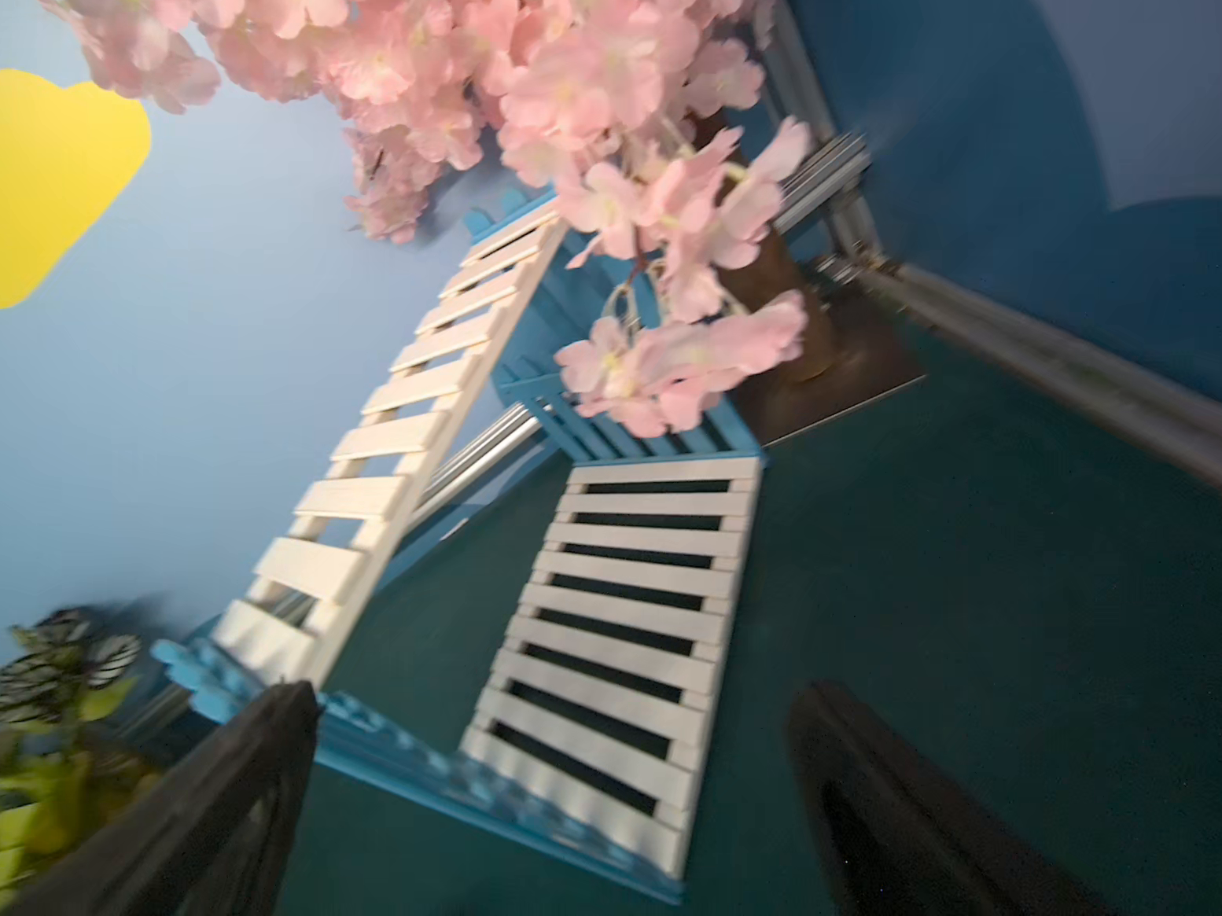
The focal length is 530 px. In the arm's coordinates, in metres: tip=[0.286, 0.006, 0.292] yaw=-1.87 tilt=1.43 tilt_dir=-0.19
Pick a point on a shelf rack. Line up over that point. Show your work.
Shelf rack: pixel (627, 594)
Going straight down, the gripper lands: below the image
Error right in the image: about -0.122 m
Error up in the image: about 0.237 m
Image right, in the arm's axes = (cos(yaw), sin(yaw)) = (cos(-1.87), sin(-1.87)) = (-0.295, -0.956)
Image up, in the arm's axes = (-sin(yaw), cos(yaw)) = (0.956, -0.295)
Move = error right * image right + error up * image up = -0.122 * (-0.295, -0.956) + 0.237 * (0.956, -0.295) = (0.263, 0.047) m
Goal = tip + move = (0.286, 0.006) + (0.263, 0.047) = (0.549, 0.053) m
Distance to move = sqrt(0.263^2 + 0.047^2) = 0.267 m
Lined up already (within 0.02 m)? 0.267 >= 0.02, so no
